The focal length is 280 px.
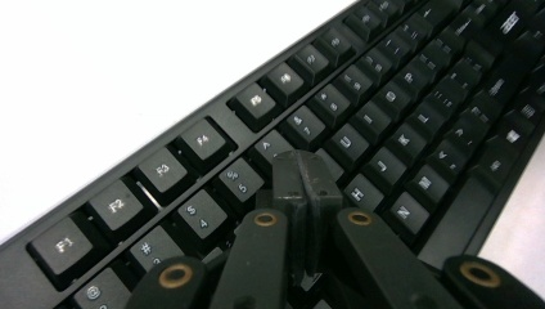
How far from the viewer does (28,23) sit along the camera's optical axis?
5.49 inches

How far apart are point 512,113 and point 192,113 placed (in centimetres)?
16.5

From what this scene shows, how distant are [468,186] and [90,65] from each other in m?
0.189

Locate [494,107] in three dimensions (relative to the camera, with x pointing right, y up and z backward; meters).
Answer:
(0.119, 0.025, -0.147)

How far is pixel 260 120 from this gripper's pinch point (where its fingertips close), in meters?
0.026

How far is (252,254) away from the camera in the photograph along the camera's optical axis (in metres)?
0.057

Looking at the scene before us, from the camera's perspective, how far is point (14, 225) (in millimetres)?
104

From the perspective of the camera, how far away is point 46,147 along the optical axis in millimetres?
118

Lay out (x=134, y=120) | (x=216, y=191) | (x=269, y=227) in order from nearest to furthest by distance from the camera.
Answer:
(x=269, y=227) < (x=216, y=191) < (x=134, y=120)

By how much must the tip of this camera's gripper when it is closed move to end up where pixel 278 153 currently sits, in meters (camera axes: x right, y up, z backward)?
(-0.008, 0.007, 0.000)

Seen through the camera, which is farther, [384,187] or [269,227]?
[384,187]

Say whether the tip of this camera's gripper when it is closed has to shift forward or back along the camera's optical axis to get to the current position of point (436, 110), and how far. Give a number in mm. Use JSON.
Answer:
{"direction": "forward", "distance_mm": 26}

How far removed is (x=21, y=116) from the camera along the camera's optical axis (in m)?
0.121

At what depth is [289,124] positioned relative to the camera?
0.387 feet

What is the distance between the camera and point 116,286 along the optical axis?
0.085 metres

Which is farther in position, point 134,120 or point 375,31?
point 375,31

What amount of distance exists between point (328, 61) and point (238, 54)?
5.0 cm

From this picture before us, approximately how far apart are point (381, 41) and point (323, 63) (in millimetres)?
41

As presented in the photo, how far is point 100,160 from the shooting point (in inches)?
4.70

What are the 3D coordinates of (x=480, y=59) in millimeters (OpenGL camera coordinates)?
(120, 54, -158)

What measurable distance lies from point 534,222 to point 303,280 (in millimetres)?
143

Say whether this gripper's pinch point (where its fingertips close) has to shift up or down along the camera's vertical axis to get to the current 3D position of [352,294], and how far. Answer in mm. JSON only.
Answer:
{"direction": "down", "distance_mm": 26}

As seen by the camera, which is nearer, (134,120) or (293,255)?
(293,255)

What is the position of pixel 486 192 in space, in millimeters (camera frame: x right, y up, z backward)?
(99, -18, -127)

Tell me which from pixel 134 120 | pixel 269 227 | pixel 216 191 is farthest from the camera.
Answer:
pixel 134 120

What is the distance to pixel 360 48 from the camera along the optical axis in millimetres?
148

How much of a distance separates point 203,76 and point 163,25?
4.0cm
